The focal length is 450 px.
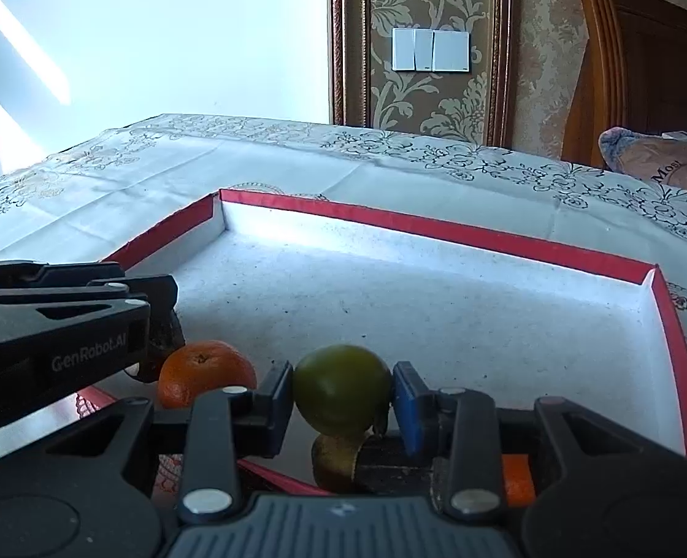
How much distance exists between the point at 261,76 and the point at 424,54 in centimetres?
34.0

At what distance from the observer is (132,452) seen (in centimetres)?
6.7

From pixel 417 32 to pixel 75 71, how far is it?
72.1cm

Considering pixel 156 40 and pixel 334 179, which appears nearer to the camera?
pixel 334 179

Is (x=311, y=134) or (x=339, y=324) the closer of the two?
(x=339, y=324)

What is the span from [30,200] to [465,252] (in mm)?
471

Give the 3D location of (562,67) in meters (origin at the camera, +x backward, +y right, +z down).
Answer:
(-0.994, 0.569, -0.540)

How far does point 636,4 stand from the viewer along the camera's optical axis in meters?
0.877

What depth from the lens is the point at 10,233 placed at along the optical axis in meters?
0.366

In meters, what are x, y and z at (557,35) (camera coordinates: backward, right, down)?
(-0.946, 0.547, -0.611)

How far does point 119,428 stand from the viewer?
7.3 cm

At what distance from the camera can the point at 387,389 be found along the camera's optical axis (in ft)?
0.439

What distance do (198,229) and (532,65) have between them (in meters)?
0.997

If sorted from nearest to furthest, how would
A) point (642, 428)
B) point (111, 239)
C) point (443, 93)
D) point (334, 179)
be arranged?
point (642, 428)
point (111, 239)
point (334, 179)
point (443, 93)

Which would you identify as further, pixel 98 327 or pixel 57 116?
pixel 57 116

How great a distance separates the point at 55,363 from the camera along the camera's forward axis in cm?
9.7

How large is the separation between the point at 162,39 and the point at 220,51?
126mm

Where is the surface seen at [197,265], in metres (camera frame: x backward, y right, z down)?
(-0.310, -0.102, -0.009)

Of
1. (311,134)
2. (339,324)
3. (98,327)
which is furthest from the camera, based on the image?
(311,134)

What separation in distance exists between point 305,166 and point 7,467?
452mm

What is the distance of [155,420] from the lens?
0.279 feet

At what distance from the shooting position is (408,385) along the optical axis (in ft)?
0.379

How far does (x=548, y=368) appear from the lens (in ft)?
0.715
